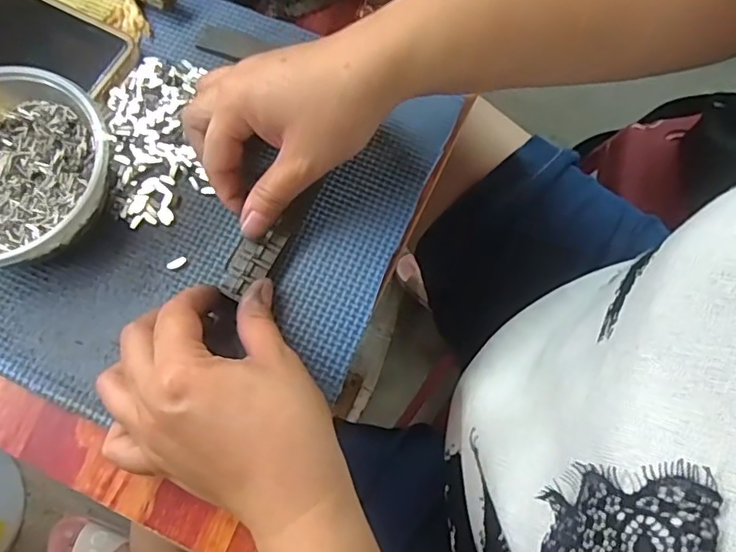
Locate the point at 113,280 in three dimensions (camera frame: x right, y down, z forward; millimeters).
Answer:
(-145, 3, 309)

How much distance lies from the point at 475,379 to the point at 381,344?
719 millimetres

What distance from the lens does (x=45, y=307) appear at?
11.92 inches

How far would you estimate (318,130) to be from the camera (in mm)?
264

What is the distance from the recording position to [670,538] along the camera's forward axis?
16.6 centimetres

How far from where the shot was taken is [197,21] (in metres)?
0.372

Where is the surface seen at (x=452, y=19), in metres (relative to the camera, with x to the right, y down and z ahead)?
(0.038, -0.117, 0.260)

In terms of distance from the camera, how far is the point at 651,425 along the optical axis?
19.5 cm

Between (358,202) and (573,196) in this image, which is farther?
(573,196)

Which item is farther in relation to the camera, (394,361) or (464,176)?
(394,361)

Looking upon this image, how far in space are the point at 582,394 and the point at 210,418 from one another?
0.164 m

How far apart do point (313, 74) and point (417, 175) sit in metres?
0.103

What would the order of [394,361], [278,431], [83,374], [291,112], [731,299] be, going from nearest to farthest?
[731,299]
[278,431]
[291,112]
[83,374]
[394,361]

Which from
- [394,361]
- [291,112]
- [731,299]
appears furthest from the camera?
[394,361]

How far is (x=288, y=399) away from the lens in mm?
238

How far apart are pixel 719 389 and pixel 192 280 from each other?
0.819ft

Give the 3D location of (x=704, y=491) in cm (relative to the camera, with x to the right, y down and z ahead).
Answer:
(10.1, 6.5, 17.0)

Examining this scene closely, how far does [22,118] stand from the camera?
31.1cm

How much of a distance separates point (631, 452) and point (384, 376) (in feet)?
2.952

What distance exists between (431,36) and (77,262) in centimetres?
22.6

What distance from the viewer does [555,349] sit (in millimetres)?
339

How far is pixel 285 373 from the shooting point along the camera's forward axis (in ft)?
0.813

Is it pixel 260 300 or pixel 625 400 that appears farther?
pixel 260 300
